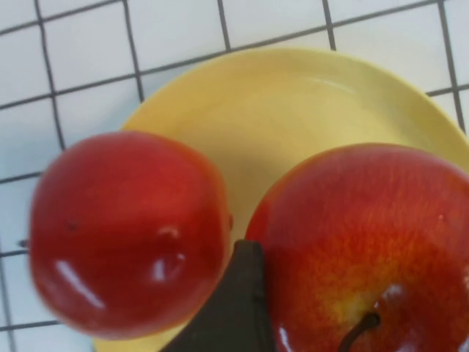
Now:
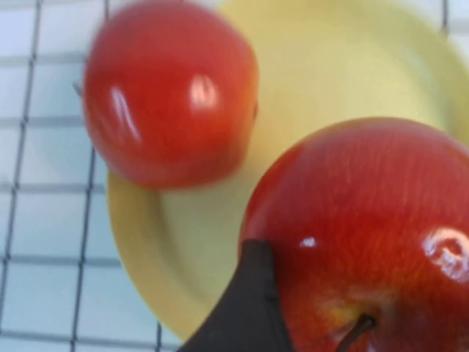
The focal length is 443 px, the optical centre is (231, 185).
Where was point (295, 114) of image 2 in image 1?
hidden
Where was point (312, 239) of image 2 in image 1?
moved
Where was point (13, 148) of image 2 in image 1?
out of view
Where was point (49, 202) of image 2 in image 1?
[51, 334]
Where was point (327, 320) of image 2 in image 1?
moved
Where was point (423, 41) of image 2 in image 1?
[433, 106]
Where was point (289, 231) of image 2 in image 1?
moved
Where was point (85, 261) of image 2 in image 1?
out of view
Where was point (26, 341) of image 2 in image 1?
out of view
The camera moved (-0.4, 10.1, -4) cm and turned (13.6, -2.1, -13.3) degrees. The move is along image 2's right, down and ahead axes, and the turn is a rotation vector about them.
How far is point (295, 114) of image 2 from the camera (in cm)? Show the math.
In image 1: hidden, so can't triangulate
Depth by eye ≈ 23.8 cm
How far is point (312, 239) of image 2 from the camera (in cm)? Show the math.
In image 1: it moved, so can't triangulate
Depth by eye ≈ 10.2 cm
